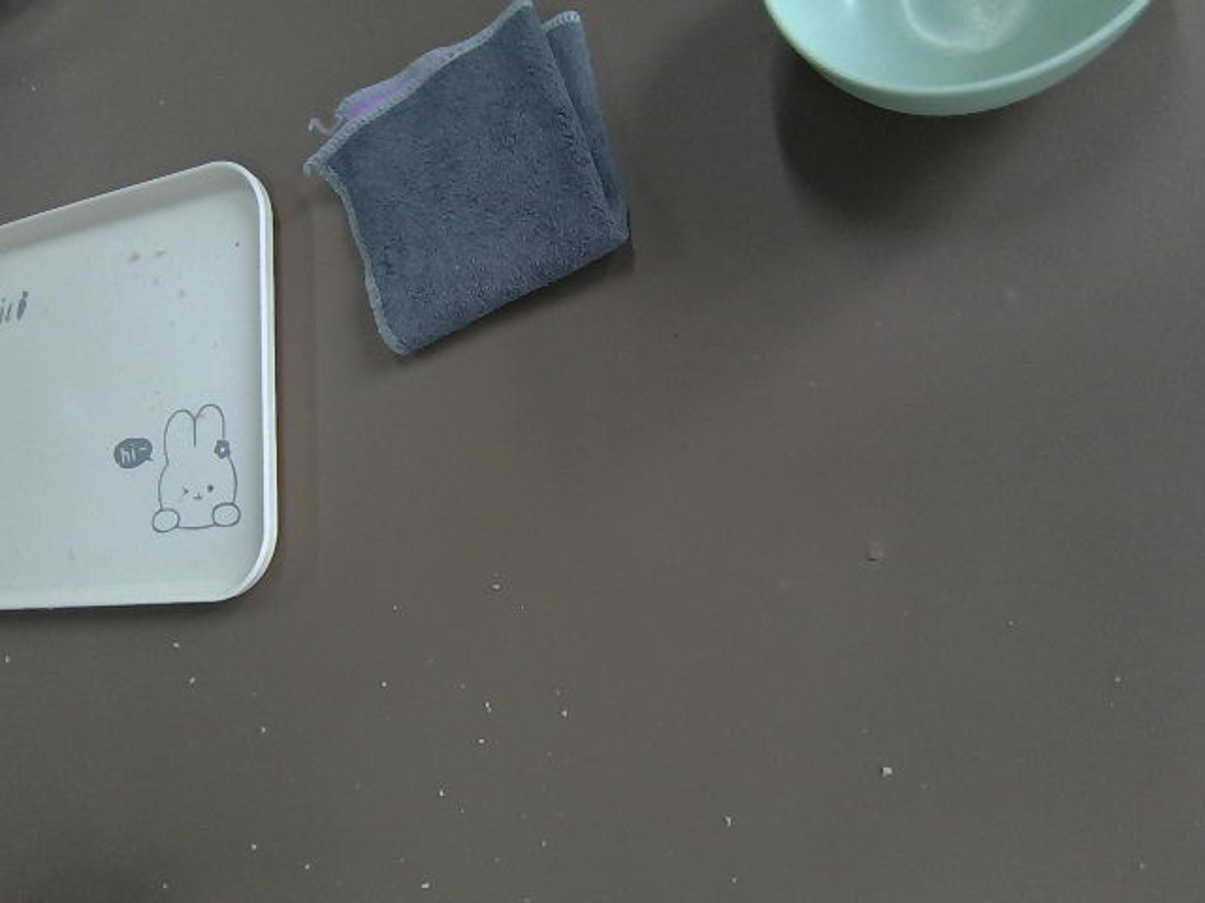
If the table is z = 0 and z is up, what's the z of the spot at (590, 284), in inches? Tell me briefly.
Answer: Its height is 0.0 inches.
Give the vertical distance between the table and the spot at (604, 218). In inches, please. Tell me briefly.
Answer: It's 0.7 inches up.
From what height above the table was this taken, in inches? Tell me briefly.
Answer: It's 13.0 inches up.
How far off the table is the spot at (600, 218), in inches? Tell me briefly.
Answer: It's 0.7 inches up.
